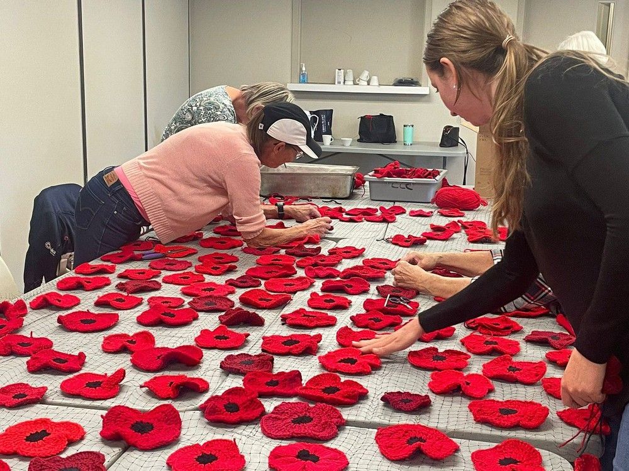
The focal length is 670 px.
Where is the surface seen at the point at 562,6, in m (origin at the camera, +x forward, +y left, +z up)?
(5.70, -2.10, 1.95)

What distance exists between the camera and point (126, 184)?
2248mm

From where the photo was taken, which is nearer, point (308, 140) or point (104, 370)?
point (104, 370)

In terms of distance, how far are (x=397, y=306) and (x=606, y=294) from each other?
807 mm

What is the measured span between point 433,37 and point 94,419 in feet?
3.01

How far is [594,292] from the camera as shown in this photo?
95 cm

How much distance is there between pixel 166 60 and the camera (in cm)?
552

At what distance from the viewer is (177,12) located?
568cm

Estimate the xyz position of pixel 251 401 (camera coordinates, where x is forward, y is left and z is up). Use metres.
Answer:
(1.14, 0.11, -0.28)

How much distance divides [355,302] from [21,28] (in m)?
2.79

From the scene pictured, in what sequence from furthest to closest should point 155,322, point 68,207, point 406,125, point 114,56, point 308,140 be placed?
point 406,125 > point 114,56 > point 68,207 > point 308,140 > point 155,322

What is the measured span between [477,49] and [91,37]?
12.0 feet

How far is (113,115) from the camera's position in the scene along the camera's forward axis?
4641 mm

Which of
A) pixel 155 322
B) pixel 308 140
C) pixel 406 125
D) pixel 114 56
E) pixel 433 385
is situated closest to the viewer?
pixel 433 385

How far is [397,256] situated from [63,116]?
106 inches

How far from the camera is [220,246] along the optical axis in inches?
91.0

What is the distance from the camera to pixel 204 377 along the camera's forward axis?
1277 millimetres

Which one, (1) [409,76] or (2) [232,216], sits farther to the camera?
(1) [409,76]

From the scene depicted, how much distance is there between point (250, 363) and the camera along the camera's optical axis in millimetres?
1319

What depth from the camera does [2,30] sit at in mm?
3432

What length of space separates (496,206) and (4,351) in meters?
1.01

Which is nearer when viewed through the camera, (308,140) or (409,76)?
(308,140)

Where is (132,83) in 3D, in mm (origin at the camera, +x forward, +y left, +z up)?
(4883, 1327, 1111)
